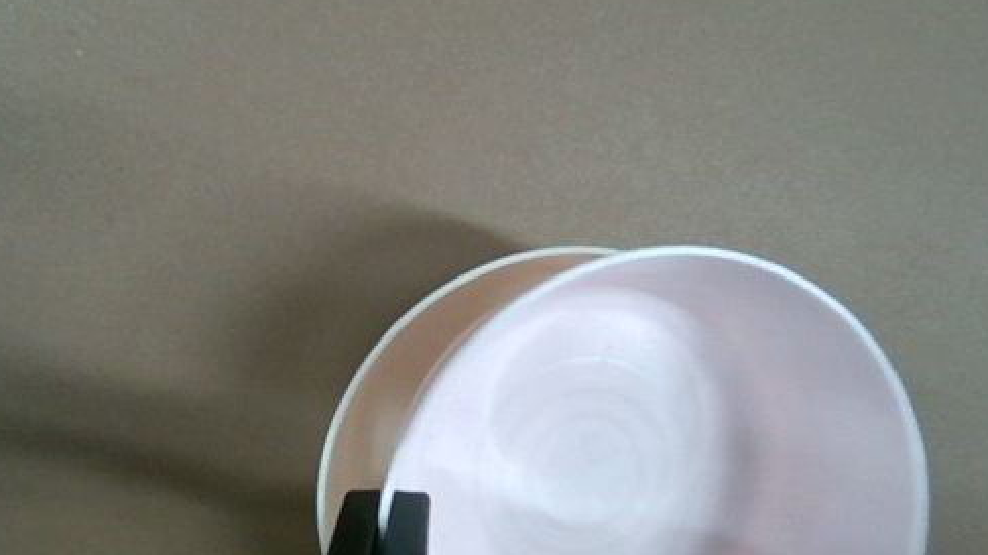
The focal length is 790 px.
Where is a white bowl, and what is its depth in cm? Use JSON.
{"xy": [669, 442], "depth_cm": 20.1}
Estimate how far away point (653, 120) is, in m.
0.23
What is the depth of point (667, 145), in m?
0.23
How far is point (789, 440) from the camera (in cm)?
18.4
